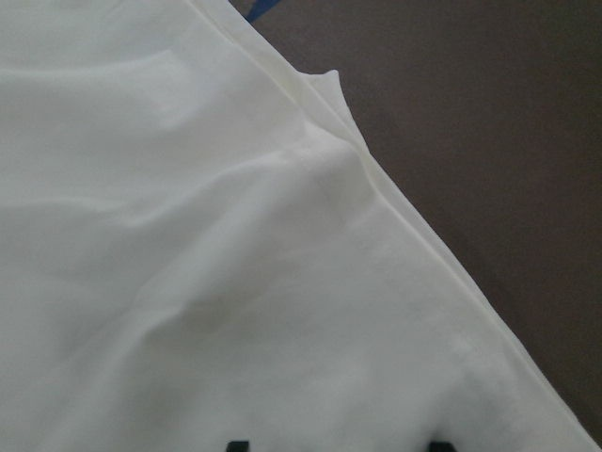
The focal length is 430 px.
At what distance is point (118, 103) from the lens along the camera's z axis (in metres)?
0.21

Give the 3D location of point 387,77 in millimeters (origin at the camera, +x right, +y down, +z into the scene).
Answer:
(40, -68, 203)

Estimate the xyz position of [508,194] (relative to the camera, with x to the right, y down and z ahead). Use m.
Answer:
(0.083, -0.012, 0.174)

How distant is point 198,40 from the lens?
22.1 centimetres

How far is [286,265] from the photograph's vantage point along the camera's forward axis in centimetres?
17.1

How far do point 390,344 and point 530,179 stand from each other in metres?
0.09

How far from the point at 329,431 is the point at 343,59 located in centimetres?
16.4

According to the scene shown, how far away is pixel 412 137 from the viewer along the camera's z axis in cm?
19.1

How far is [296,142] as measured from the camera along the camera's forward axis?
0.604 feet

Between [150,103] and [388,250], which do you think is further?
[150,103]

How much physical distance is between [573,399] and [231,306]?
12.5 centimetres

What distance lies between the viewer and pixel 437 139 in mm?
188

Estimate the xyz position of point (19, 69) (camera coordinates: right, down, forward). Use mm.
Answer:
(-163, -90, 250)

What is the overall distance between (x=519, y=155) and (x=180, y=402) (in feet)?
0.55

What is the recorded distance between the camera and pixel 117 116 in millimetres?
211

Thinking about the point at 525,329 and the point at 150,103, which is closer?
the point at 525,329

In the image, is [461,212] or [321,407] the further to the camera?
[461,212]

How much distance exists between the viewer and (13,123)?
225mm

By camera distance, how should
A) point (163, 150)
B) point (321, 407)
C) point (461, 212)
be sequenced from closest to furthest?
point (321, 407) → point (461, 212) → point (163, 150)

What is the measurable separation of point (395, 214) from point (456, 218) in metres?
0.03

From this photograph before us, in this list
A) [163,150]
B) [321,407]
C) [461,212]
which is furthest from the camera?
[163,150]

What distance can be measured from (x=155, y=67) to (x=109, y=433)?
0.553ft

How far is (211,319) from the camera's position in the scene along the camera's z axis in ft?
0.56
